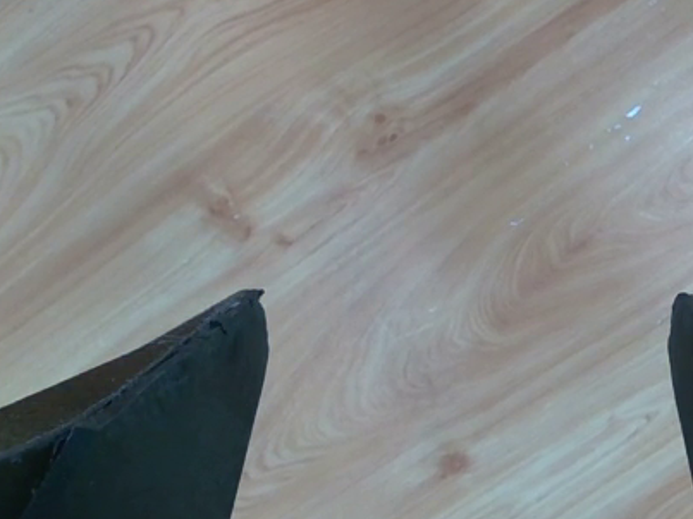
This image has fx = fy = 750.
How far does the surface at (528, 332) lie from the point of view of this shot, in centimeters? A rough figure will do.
37 centimeters
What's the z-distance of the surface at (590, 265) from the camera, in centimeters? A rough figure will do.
36 centimeters
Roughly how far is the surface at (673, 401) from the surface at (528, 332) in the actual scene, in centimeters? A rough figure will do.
8 centimeters
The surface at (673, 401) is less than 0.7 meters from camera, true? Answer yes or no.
yes
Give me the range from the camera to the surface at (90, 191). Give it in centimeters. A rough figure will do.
40 centimeters
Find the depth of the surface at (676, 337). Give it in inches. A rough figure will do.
5 inches
